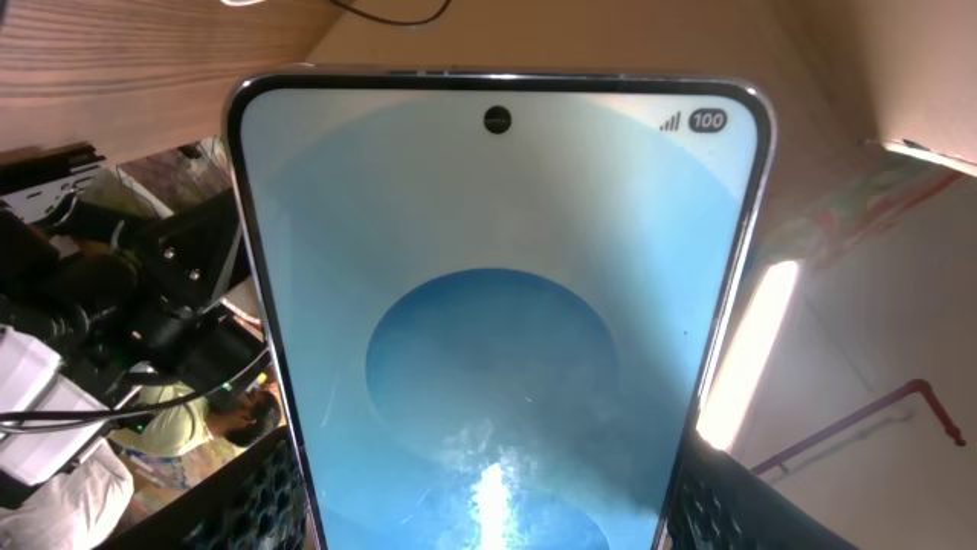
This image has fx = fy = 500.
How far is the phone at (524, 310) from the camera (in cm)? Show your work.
Actual size ≈ 7.1 cm
Opposite edges: (264, 310), (727, 310)
Size in the image = 727 - 264 = 463 px
Distance = focal length * actual size / size in the image = 500 * 7.1 / 463 = 7.7 cm
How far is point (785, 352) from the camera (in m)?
2.366
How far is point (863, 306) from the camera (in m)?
2.264
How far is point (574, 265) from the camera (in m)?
0.073
